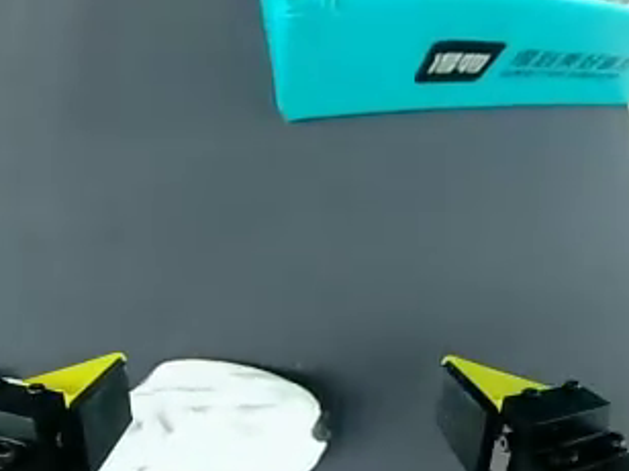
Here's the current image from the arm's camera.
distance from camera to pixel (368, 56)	0.255 m
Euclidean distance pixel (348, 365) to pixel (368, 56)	0.214 m
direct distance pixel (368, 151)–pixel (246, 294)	0.145 m
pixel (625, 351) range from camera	0.324 m
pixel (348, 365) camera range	0.304 m
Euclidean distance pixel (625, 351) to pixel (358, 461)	0.271 m
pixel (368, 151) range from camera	0.336 m
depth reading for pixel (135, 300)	0.300 m
